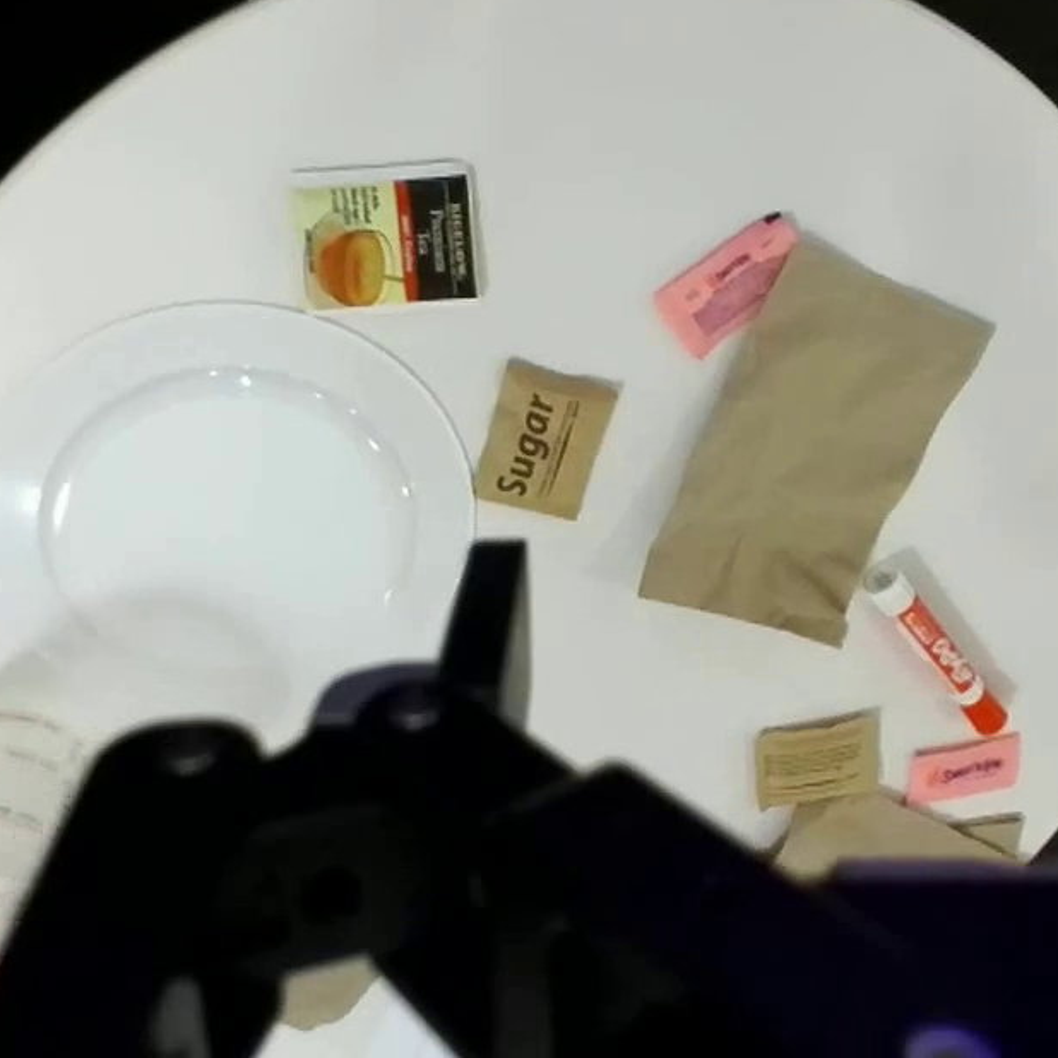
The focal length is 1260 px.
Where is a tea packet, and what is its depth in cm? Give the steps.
Pixel: (392, 238)
Opposite edges: (303, 242), (471, 228)
Size in the image = √((471 − 303)² + (242 − 228)²) = 169 px
Actual size ≈ 6.1 cm
Distance from the camera = focal length × actual size ÷ size in the image = 1260 × 6.1 ÷ 169 = 45.5 cm
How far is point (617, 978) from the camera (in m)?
0.085
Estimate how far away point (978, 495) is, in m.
0.581
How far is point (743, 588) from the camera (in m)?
0.557
